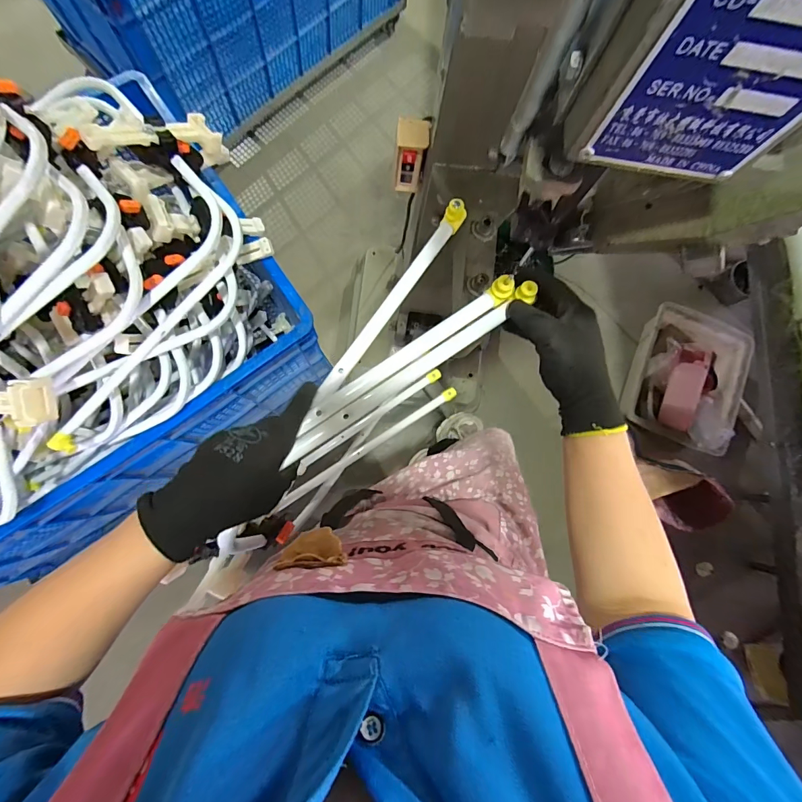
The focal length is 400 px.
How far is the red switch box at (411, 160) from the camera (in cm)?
64.4
